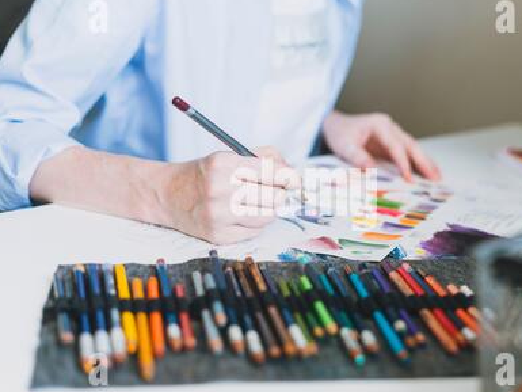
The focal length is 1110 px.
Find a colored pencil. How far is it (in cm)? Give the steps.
Location: (84, 323)
Edge pixels: (79, 266), (88, 373)
Size in the image = √((88 - 79)² + (373 - 266)²) = 107 px
Actual size ≈ 12.5 cm
Distance = focal length · actual size / size in the image = 1110 · 12.5 / 107 = 129.7 cm
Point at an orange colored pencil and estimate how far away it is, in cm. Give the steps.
Location: (143, 332)
Edge pixels: (136, 278), (149, 381)
Size in the image = √((149 - 136)² + (381 - 278)²) = 104 px
Actual size ≈ 12.0 cm
Distance = focal length · actual size / size in the image = 1110 · 12.0 / 104 = 128.1 cm
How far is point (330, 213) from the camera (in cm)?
181.9
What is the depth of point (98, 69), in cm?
192.1
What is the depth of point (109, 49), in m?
1.899
